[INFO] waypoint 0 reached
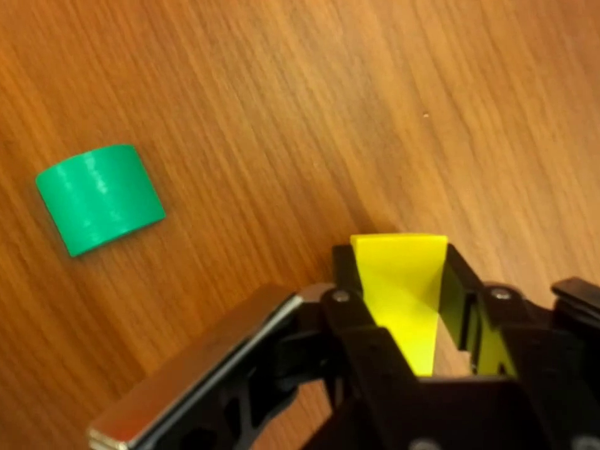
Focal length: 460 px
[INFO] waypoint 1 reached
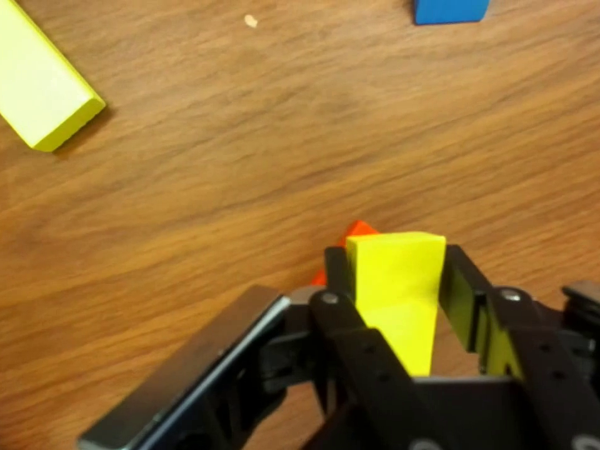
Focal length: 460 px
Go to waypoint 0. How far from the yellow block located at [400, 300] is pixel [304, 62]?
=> It's about 3.9in.
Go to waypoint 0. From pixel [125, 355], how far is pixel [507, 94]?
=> Approximately 7.4in.
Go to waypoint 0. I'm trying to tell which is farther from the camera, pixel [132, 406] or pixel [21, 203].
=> That's pixel [21, 203].
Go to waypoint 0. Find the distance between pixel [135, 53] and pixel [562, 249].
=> 7.7in
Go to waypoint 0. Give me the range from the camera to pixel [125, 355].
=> Roughly 6.9in from the viewpoint.
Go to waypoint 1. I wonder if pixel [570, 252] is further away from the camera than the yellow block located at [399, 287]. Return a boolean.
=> true
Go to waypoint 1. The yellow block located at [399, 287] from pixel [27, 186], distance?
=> Somewhere around 5.7in.
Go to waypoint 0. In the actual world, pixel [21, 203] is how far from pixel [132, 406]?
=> Just about 4.6in.
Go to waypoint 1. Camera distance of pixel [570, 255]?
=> Around 7.4in.
